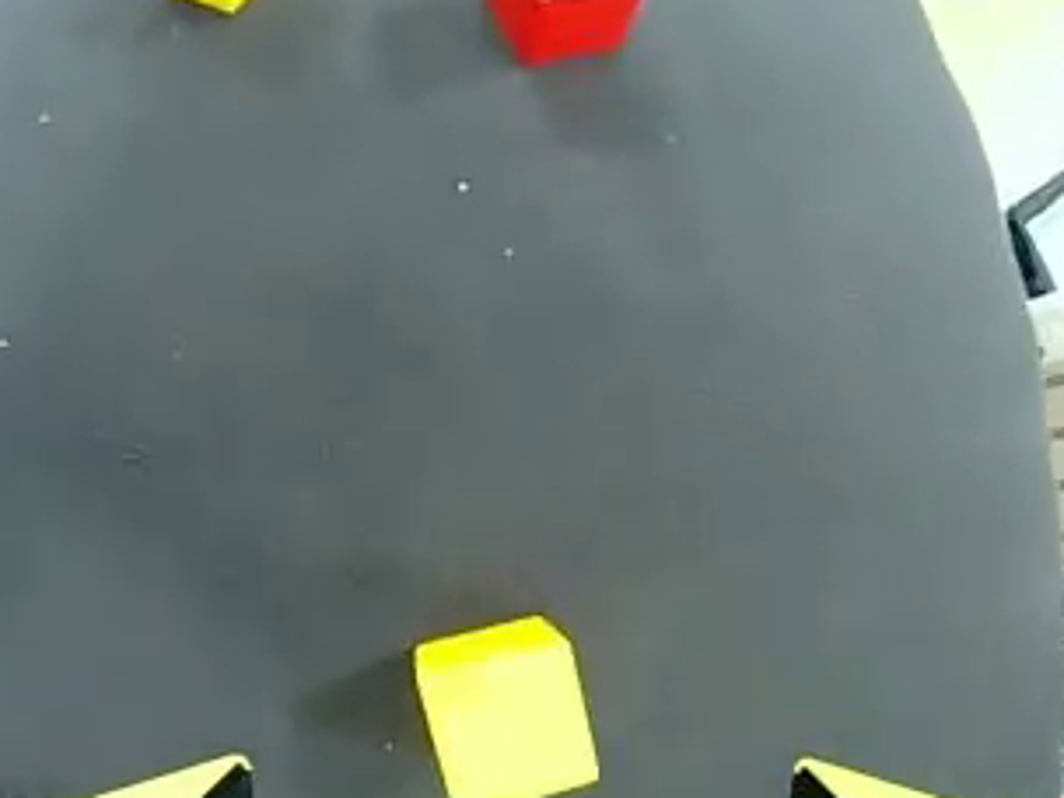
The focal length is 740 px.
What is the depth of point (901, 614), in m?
0.185
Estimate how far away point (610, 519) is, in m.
0.173
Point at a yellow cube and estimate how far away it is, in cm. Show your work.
Location: (505, 715)
Opposite edges: (429, 735), (582, 697)
Apparent size = √((582 - 429)² + (735 - 697)²) = 158 px
Actual size ≈ 3.0 cm
Distance = focal length · actual size / apparent size = 740 · 3.0 / 158 = 14.1 cm
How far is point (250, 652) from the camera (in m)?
0.159
